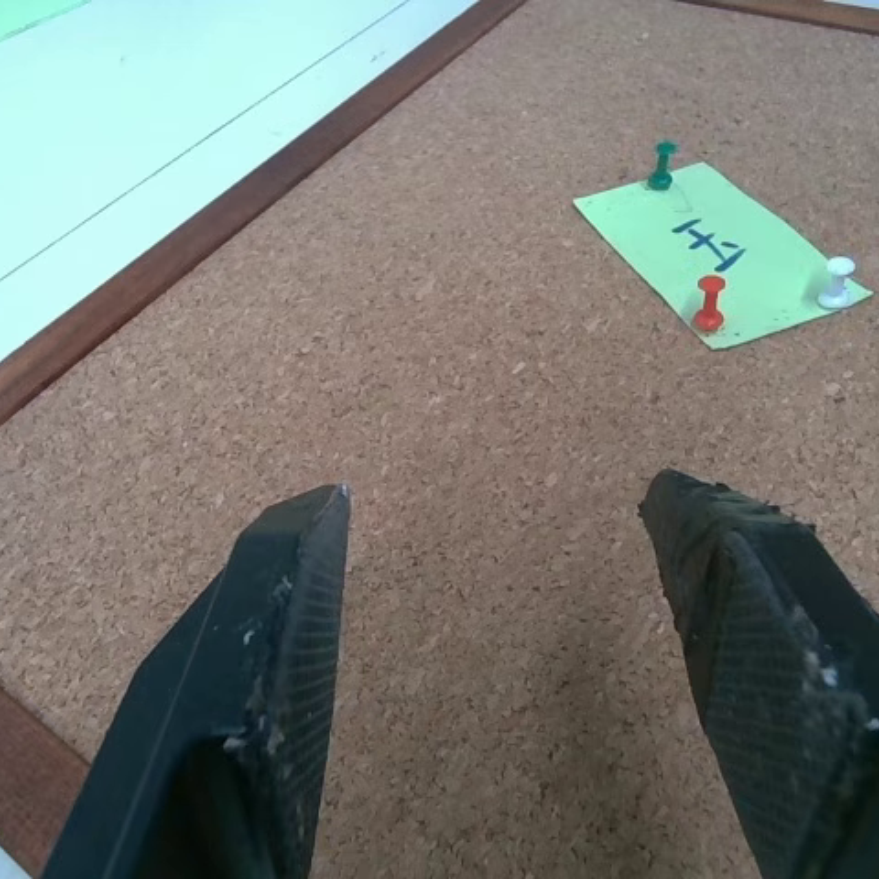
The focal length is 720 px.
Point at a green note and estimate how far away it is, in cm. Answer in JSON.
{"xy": [685, 233], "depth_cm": 21.4}
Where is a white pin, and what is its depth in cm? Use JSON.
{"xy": [835, 297], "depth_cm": 18.9}
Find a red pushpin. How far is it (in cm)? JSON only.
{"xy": [709, 319], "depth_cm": 18.7}
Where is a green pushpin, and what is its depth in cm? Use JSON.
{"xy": [660, 178], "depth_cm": 22.8}
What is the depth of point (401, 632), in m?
0.143
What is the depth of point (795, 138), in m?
0.241
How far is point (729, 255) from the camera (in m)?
0.206
